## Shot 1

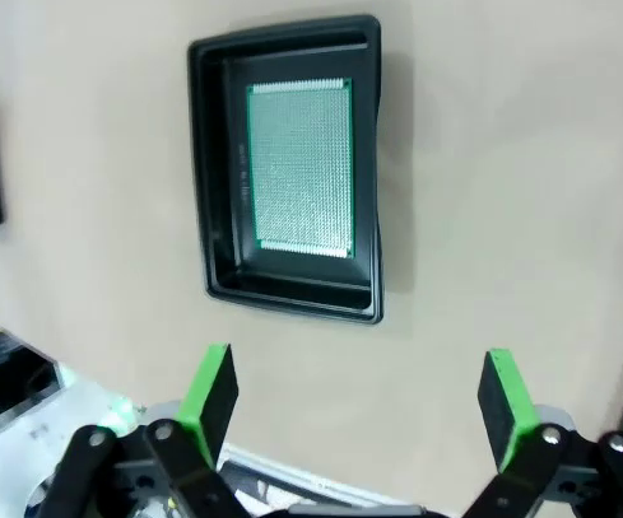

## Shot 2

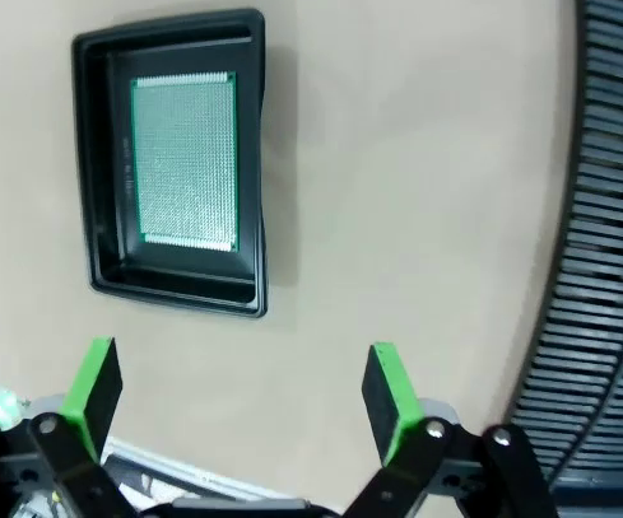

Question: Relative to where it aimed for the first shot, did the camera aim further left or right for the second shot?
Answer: right

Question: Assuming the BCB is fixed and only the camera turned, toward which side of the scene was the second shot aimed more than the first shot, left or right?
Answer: right

